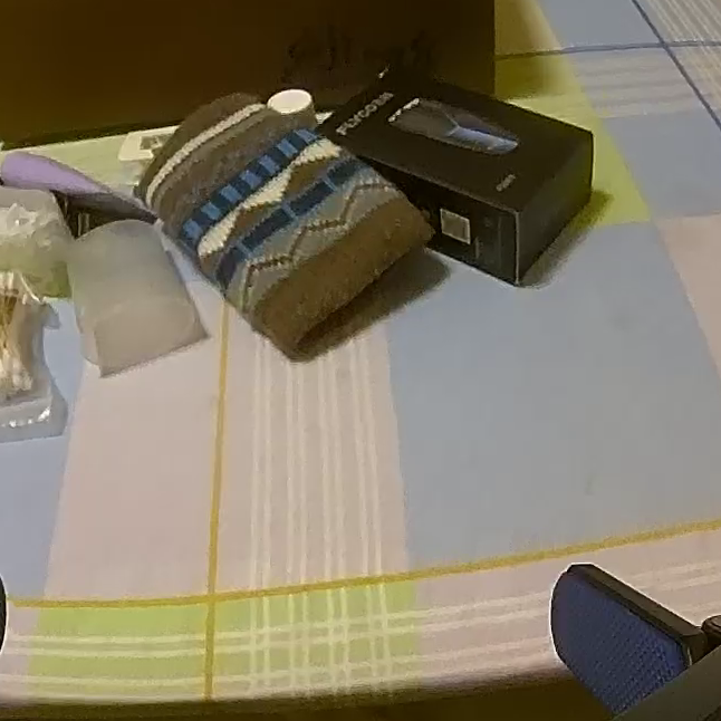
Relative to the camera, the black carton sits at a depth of 37.7 centimeters.
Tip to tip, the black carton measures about 13.7 centimeters.
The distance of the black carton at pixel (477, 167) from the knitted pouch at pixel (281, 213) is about 9.5 centimeters.
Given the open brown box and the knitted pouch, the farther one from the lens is the open brown box.
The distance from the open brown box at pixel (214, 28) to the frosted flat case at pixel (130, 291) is 17.3 centimeters.
